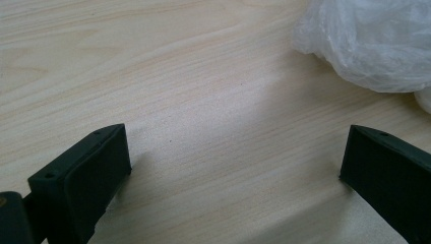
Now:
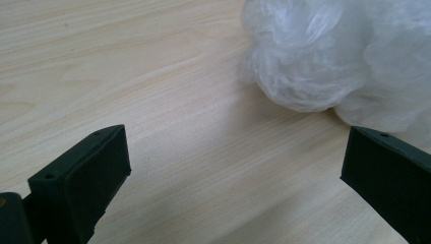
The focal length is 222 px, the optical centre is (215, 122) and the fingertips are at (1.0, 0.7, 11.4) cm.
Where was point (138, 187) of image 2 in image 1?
[156, 175]
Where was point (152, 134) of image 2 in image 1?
[177, 113]
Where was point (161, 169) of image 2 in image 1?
[185, 155]
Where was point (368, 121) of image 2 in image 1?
out of view
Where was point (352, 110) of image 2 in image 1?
out of view
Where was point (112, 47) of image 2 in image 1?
[137, 12]
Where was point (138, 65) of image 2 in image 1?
[165, 33]
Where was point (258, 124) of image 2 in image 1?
[309, 109]
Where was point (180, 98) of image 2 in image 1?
[212, 72]
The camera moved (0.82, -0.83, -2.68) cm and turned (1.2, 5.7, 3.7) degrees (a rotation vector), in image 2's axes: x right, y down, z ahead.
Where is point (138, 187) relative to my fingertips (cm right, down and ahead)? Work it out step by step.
Same point in image 1: (156, 175)
Lens distortion: small
Corrected for the turn = (156, 175) rotated by (-1.2, -5.7, -3.7) degrees = (135, 186)
Parallax in x = 135 - 138 = -3 px, too small to triangulate
Estimated depth ≈ 12.2 cm
Right of the camera = (x - centre x) × depth / focal length = (138 - 215) × 12.2 / 222 = -4.2 cm
Down from the camera = (y - centre y) × depth / focal length = (187 - 122) × 12.2 / 222 = 3.6 cm
Offset = (right, down, depth) - fingertips = (-4.2, 3.6, 12.2) - (1.0, 0.7, 11.4) = (-5.2, 2.9, 0.8) cm
If I closed now, would that point be between the fingertips? no
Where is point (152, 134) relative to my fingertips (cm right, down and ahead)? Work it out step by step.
Same point in image 1: (177, 113)
Lens distortion: small
Corrected for the turn = (177, 113) rotated by (-1.2, -5.7, -3.7) degrees = (153, 121)
Parallax in y = 121 - 134 = -13 px
Pixels from centre = 121 - 122 = -1 px
Depth = (focal length × move down - pixels from centre × move ahead) / parallax = (222 × (-0.83) - (-1) × (-2.68)) / (-13) = (-184.26 - 2.68) / (-13) = -186.94 / (-13) = 14.4 cm
Right of the camera = (x - centre x) × depth / focal length = (152 - 215) × 14.4 / 222 = -4.1 cm
Down from the camera = (y - centre y) × depth / focal length = (134 - 122) × 14.4 / 222 = 0.8 cm
Offset = (right, down, depth) - fingertips = (-4.1, 0.8, 14.4) - (1.0, 0.7, 11.4) = (-5.1, 0.1, 3.0) cm
If I closed now, would that point be between the fingertips? no
